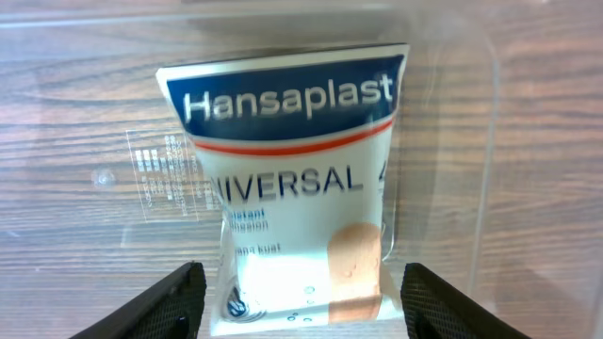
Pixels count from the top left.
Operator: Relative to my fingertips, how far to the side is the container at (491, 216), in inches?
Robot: 3.8 inches to the right
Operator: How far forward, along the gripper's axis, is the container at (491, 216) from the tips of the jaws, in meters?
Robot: 0.057 meters
